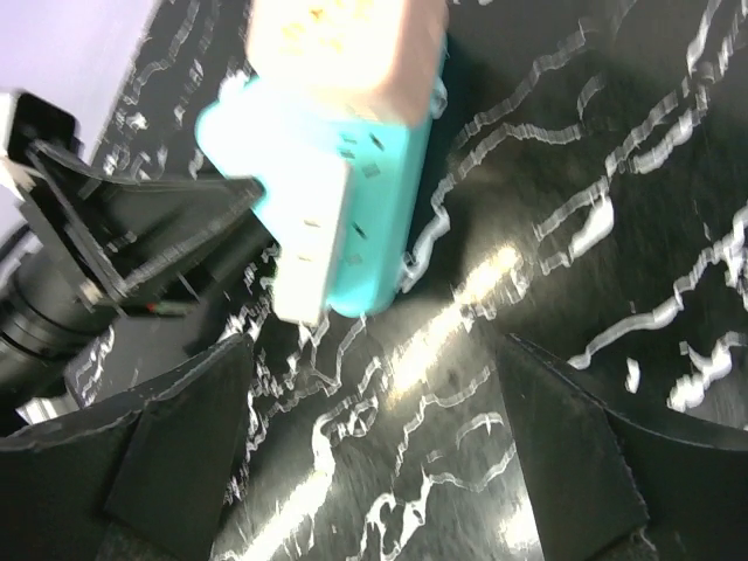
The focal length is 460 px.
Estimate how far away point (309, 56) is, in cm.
15.5
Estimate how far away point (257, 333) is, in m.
0.292
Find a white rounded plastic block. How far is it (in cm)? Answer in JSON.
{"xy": [365, 57], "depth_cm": 14.9}
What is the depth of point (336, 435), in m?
0.262
